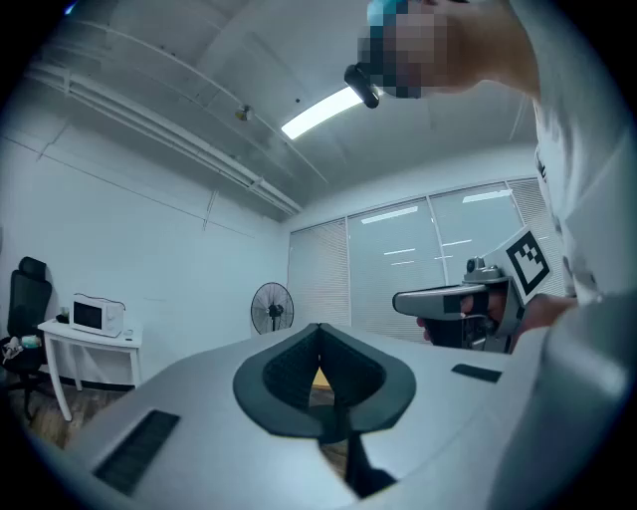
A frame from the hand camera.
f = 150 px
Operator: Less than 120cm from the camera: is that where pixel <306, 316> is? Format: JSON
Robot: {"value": false}
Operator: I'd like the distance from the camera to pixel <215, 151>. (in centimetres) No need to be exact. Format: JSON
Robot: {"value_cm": 140}
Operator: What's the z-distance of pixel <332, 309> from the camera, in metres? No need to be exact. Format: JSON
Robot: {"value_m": 2.01}
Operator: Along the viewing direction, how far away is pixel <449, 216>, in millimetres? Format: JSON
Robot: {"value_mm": 1472}
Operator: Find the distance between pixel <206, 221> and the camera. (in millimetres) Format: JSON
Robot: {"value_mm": 1813}
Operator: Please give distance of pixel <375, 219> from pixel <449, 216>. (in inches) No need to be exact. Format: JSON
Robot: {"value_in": 38}
